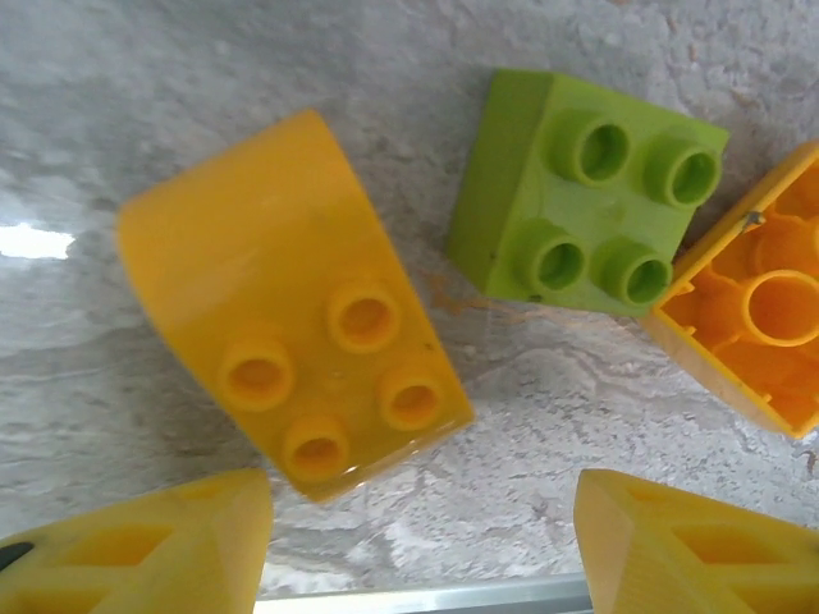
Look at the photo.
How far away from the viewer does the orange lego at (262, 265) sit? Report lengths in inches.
Approx. 2.5 inches
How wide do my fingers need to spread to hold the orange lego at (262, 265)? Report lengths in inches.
Approx. 1.2 inches
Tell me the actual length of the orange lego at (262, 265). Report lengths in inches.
Approx. 2.1 inches
